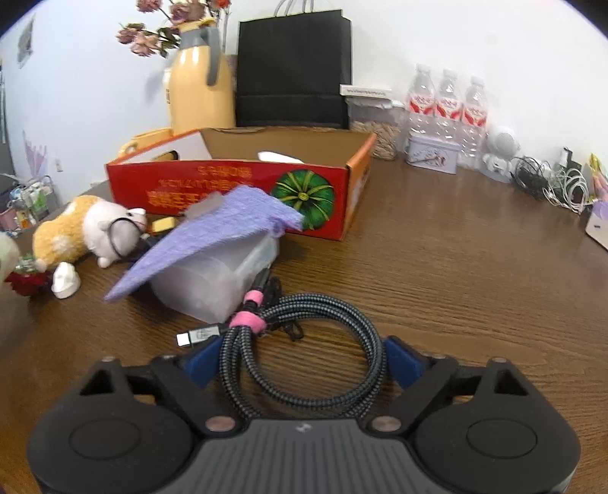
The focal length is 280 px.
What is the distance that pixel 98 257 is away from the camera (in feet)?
0.72

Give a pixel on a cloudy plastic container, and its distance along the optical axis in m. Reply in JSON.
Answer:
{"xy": [213, 281], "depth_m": 0.160}

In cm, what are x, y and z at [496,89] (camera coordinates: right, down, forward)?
(44.2, -42.8, 43.4)

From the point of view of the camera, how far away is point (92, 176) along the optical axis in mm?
1023

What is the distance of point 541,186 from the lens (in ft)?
1.46

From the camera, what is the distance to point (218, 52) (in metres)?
0.38

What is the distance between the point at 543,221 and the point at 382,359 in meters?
0.44

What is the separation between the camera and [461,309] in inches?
7.39

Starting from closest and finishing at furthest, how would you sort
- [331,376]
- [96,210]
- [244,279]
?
[331,376]
[244,279]
[96,210]

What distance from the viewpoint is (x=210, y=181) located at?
0.26m

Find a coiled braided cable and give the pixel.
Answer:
[304,350]

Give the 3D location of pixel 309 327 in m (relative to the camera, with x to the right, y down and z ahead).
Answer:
(0.003, 0.033, 0.173)

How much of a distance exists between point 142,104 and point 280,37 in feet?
1.99

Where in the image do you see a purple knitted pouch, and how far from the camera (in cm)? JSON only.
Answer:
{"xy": [213, 232], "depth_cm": 17.4}

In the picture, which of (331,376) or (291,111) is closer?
(331,376)

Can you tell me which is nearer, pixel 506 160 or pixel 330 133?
pixel 330 133

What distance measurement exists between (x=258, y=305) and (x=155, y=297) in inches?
3.74

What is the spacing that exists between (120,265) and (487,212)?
1.513 feet

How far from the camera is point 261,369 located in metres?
0.15

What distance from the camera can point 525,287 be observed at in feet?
0.68
